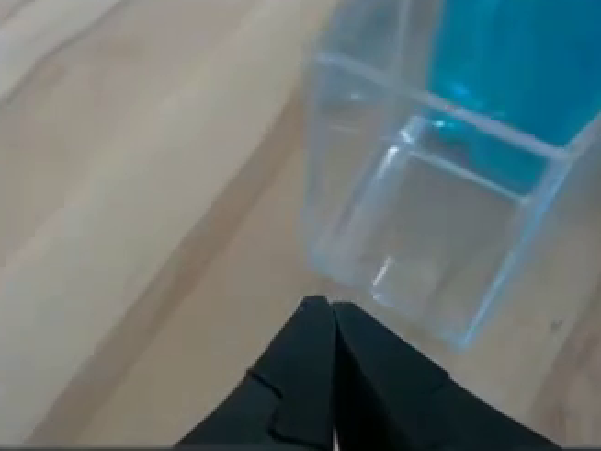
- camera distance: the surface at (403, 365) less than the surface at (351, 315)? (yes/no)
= Yes.
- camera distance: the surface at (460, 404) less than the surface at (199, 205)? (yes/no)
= Yes.
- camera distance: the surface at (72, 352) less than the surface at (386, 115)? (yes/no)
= Yes.
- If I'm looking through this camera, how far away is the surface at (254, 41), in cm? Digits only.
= 30.8
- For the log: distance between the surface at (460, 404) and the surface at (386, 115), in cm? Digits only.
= 21.5
